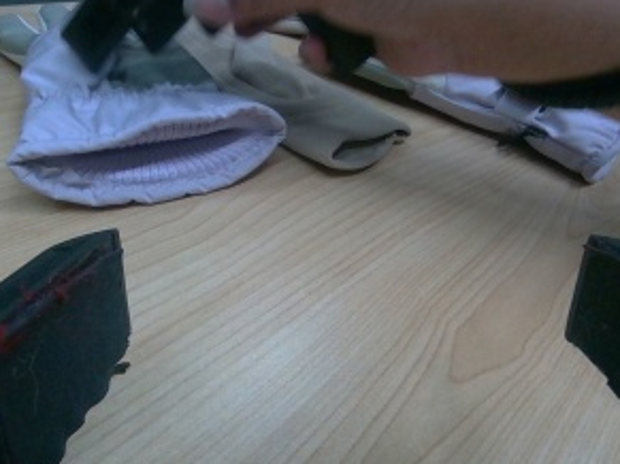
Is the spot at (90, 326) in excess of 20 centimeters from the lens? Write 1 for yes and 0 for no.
0

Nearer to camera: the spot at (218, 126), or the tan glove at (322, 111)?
spot at (218, 126)

